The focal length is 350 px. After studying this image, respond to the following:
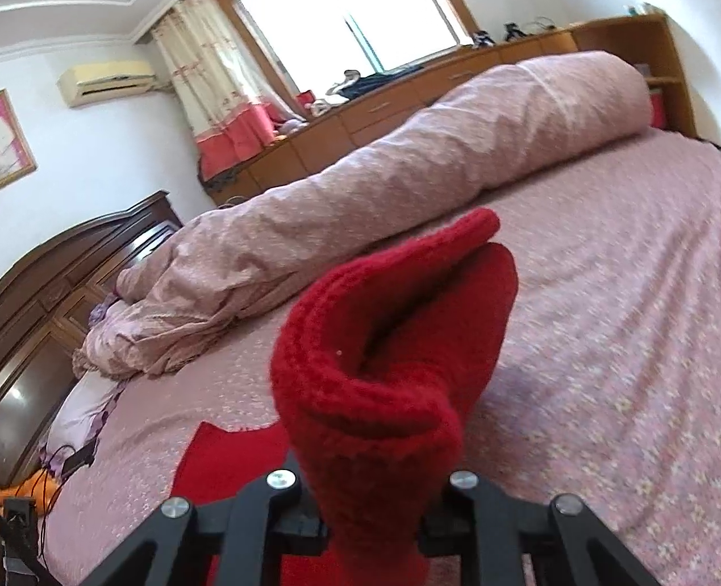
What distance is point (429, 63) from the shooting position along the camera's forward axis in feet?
6.529

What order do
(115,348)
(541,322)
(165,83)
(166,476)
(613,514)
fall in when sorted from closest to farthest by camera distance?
(613,514) < (541,322) < (166,476) < (115,348) < (165,83)

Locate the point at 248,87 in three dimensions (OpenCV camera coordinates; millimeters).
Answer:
(-801, -1501, 2114)

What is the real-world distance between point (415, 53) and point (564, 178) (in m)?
2.303

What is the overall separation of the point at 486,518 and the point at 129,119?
272.2 centimetres

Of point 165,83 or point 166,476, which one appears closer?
point 166,476

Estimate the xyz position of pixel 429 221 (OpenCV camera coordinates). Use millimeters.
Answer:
(120, -127, 597)

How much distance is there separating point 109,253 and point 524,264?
1.854 metres

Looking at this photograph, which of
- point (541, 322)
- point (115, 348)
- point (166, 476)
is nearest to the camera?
point (541, 322)

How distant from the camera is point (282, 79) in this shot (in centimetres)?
226.8

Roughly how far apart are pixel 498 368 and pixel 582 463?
12.0cm

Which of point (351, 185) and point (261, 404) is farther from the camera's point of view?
point (351, 185)

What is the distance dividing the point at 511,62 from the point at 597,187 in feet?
6.039

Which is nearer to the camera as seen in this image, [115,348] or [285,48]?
[115,348]

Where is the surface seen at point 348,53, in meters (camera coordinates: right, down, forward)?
(-0.097, -1.839, 2.207)

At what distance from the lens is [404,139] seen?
56.4 centimetres

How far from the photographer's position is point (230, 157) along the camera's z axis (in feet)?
7.598

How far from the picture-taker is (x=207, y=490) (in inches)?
10.95

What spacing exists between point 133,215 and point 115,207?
0.431ft

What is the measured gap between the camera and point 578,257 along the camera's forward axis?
0.337 meters

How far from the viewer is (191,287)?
0.653 meters

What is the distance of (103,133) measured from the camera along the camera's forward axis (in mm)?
1590

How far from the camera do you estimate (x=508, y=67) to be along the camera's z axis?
0.615 m
